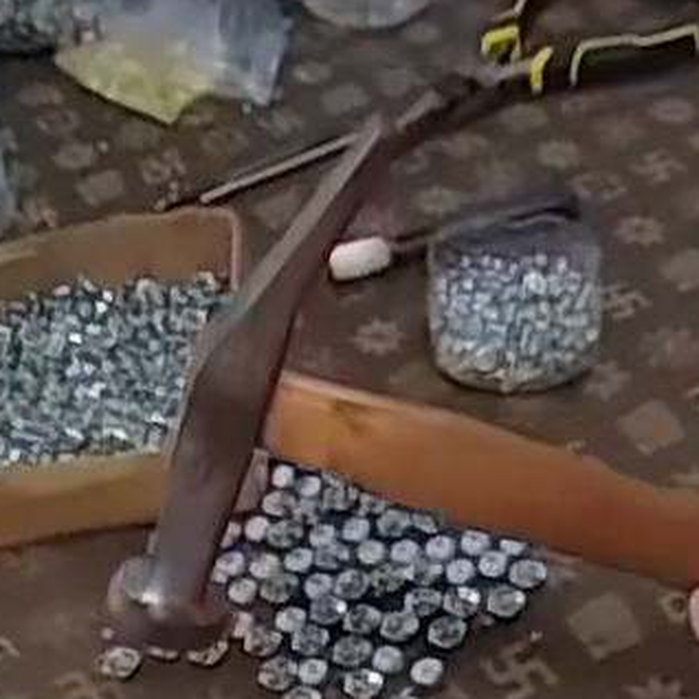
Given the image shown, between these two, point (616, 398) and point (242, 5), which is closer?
point (616, 398)

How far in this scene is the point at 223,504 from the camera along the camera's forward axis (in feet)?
1.102

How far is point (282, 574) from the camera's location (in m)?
0.499

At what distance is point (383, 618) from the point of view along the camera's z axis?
1.572 feet

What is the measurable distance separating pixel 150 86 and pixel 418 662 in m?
0.369

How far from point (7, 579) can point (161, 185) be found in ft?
0.761

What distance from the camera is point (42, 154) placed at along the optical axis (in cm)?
70.4

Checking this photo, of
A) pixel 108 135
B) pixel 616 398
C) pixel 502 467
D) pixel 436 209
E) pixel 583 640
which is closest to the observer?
pixel 502 467

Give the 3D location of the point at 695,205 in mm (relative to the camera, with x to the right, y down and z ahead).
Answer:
(152, -63, 627)

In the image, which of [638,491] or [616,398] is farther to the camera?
[616,398]

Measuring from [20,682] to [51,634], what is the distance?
2.2 cm

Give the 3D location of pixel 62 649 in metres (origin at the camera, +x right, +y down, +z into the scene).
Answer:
(-0.100, 0.105, 0.492)

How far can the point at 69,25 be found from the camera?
75.4 cm

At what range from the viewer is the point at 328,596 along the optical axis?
49.1 centimetres

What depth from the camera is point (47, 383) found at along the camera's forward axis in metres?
0.565

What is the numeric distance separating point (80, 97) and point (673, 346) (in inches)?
13.20

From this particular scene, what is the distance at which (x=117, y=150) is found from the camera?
0.697m

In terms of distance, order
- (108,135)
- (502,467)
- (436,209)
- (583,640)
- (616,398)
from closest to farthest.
(502,467) < (583,640) < (616,398) < (436,209) < (108,135)

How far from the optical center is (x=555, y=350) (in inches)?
21.48

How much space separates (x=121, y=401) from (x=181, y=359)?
0.032 metres

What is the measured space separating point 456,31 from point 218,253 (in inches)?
9.26

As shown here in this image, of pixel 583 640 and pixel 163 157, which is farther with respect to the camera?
pixel 163 157

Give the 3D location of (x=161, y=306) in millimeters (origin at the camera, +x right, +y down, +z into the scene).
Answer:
(-78, -17, 593)
